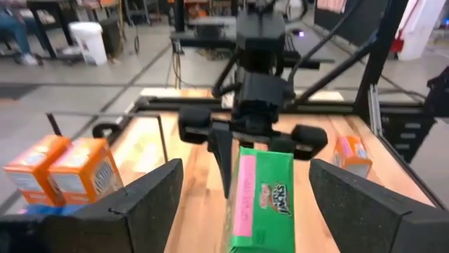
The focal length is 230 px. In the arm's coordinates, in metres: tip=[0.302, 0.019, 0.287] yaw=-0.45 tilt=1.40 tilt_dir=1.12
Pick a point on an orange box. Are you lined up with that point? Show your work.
Orange box: pixel (27, 169)
Going straight down, the gripper lands at: (244, 232)
Error right in the image ≈ -0.271 m
Error up in the image ≈ 0.142 m
Image right, in the arm's axes = (cos(yaw), sin(yaw)) = (cos(-0.45), sin(-0.45)) = (0.900, -0.435)
Image up, in the arm's axes = (-sin(yaw), cos(yaw)) = (0.435, 0.900)
Move = error right × image right + error up × image up = -0.271 × (0.900, -0.435) + 0.142 × (0.435, 0.900) = (-0.182, 0.246) m
Goal = tip + move = (0.302, 0.019) + (-0.182, 0.246) = (0.120, 0.265) m
Distance to move = √((-0.182)² + 0.246²) = 0.306 m
Lined up (within 0.02 m)? 0.306 ≥ 0.02, so no
